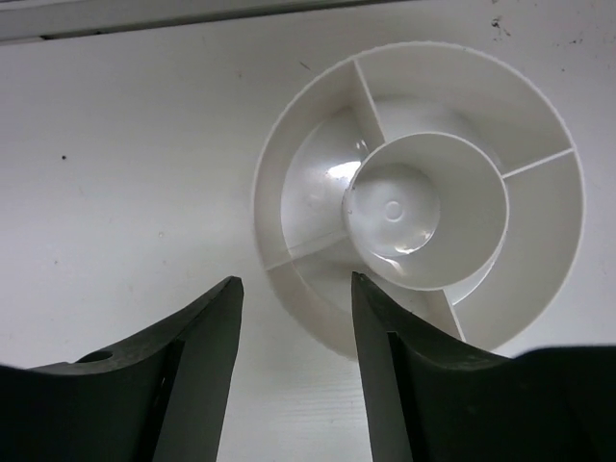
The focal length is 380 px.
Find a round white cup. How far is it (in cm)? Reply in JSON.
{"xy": [426, 202], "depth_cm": 24.4}
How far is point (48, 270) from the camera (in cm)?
28.6
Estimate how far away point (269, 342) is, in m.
0.277
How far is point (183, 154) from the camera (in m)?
0.272
